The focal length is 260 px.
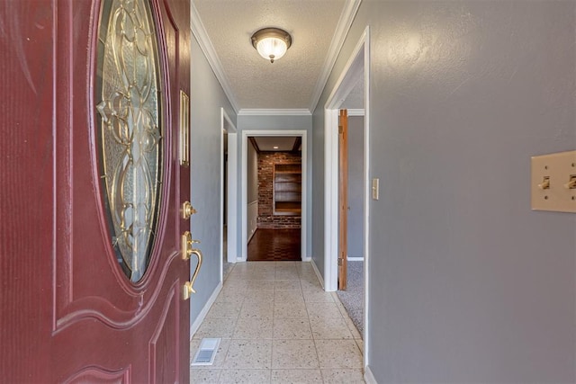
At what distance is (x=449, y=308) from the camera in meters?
0.85

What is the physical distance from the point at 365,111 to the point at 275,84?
72.6 inches

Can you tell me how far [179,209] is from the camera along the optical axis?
0.95 metres

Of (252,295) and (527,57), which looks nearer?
(527,57)

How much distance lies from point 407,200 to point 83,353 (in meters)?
1.12

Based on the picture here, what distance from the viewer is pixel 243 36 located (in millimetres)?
2191

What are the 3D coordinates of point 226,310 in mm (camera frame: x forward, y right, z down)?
(2490, -584, 1126)

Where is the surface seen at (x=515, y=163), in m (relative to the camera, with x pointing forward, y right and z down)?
(0.61, 0.53, -0.07)

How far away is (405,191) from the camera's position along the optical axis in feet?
3.71

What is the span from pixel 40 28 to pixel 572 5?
0.92m

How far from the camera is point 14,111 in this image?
36 cm

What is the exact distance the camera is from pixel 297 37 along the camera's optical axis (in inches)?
86.4

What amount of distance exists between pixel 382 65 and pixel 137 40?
1.13 metres

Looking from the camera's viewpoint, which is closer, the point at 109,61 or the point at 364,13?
the point at 109,61

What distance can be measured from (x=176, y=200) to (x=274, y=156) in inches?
300

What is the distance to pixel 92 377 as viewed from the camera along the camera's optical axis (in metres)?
0.51

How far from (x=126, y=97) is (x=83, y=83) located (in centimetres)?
20

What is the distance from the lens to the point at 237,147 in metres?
4.11

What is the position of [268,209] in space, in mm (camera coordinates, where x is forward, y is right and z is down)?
(8344, -615, 572)

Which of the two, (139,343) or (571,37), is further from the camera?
(139,343)

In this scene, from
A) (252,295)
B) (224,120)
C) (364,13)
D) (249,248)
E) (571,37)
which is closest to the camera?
(571,37)

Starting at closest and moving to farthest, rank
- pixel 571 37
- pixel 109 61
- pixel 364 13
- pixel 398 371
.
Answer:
1. pixel 571 37
2. pixel 109 61
3. pixel 398 371
4. pixel 364 13

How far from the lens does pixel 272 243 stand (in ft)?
18.9
